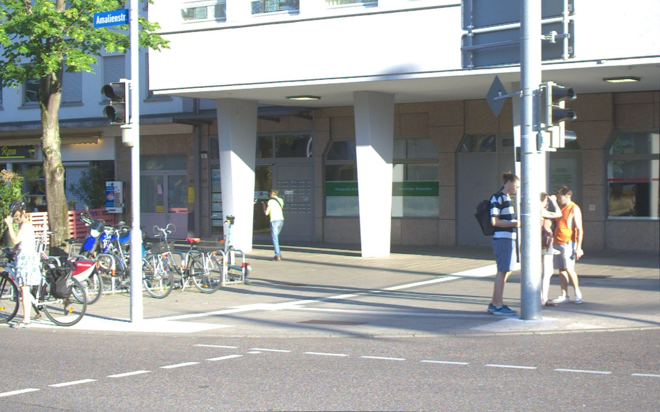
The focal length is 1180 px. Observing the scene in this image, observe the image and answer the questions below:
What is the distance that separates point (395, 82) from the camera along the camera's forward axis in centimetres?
2596

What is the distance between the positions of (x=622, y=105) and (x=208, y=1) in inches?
414

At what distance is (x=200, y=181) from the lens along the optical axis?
37259 mm

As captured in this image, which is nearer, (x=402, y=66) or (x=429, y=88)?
(x=402, y=66)

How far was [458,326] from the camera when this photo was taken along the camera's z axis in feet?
49.2

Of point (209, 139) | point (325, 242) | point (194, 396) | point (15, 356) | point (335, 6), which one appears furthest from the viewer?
point (209, 139)

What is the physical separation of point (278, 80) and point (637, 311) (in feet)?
40.8

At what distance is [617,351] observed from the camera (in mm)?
12599

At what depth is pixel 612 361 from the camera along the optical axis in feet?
38.3

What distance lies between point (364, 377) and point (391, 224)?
716 inches

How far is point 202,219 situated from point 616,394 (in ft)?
92.8

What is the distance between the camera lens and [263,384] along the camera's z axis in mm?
10271

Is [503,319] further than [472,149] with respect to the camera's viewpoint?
No

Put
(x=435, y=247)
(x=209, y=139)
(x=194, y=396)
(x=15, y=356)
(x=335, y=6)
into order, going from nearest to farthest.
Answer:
(x=194, y=396) → (x=15, y=356) → (x=335, y=6) → (x=435, y=247) → (x=209, y=139)

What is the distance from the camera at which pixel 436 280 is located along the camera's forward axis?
22.6 m

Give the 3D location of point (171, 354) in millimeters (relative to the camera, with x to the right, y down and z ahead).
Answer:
(-1640, 1598, 12367)

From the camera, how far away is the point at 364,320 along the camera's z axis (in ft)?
52.5

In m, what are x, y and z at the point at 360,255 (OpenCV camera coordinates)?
(0.81, 1.29, 28.73)

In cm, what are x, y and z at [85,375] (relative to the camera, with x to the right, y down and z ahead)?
(-220, 156, 1068)

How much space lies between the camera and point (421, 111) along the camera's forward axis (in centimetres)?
3266

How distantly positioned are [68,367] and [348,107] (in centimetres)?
2332

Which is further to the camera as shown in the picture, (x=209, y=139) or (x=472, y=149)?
(x=209, y=139)

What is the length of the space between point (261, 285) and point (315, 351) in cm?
966
